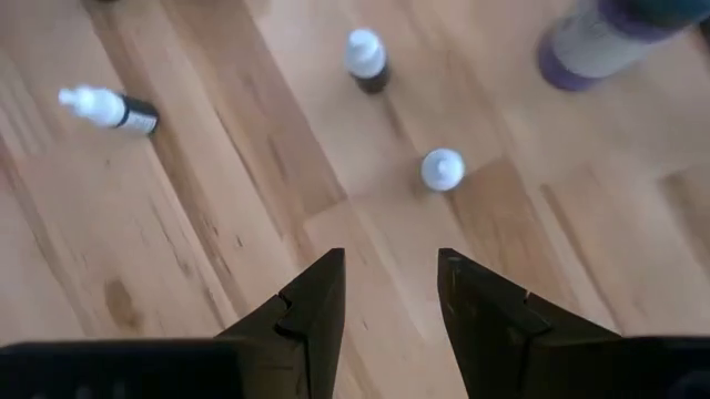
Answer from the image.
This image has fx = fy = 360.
[request] Assuming the lens faces north, is the white-capped small bottle at 109,109 west or east of the tiny bottle at 366,54?
[reply] West
[request] If image x increased to the left instead, would the x of the tiny bottle at 366,54 minus the x of the white-capped small bottle at 109,109 be positive or negative?
[reply] Negative
